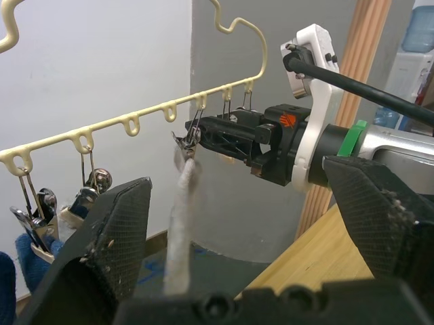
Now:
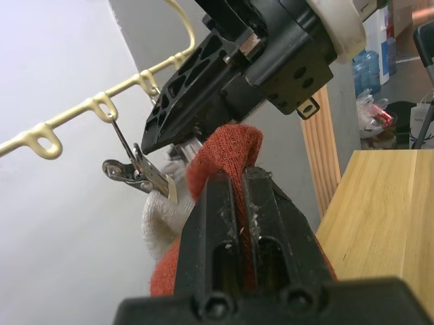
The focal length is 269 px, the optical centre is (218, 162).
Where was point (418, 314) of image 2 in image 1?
on the gripper
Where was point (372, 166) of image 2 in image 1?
hidden
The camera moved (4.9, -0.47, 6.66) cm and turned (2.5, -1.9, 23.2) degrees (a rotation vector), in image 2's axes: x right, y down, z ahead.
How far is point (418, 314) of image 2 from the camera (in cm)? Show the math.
Match in image 1: it moves with the camera, so can't triangulate
Depth ≈ 4.5 cm
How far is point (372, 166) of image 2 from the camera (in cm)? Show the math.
Match in image 1: hidden, so can't triangulate
Depth ≈ 44.0 cm
